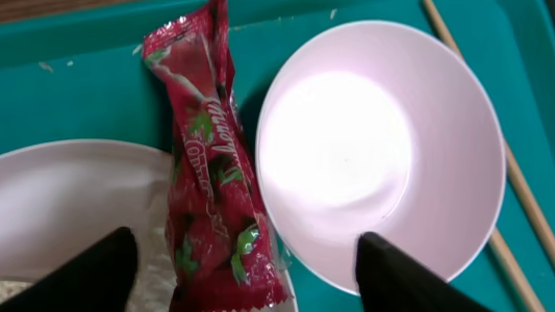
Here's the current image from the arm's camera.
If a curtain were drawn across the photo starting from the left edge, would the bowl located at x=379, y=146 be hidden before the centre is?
No
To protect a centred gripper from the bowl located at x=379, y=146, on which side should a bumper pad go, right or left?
Right
